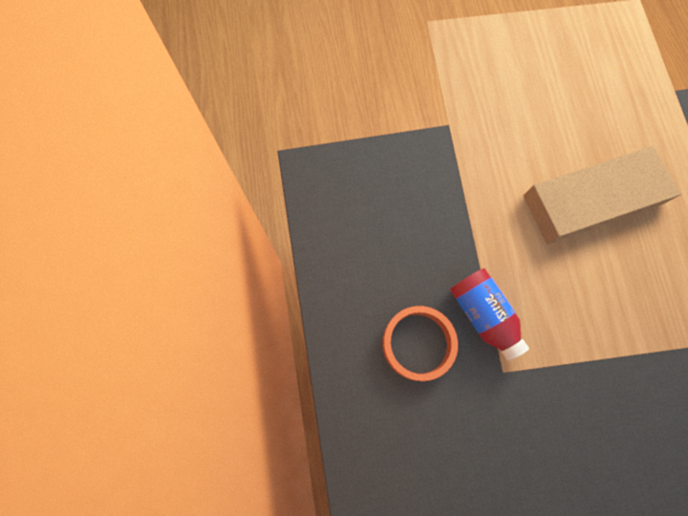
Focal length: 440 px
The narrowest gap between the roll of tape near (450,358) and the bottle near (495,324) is 2.3 centimeters.
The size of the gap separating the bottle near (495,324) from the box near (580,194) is 10.5 centimeters.
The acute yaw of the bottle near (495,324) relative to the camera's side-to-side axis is 60°.
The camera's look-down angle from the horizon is 75°.
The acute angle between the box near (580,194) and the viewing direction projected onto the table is 70°.
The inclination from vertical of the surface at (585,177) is 90°.
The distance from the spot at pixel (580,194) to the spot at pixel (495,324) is 21.9 centimeters.
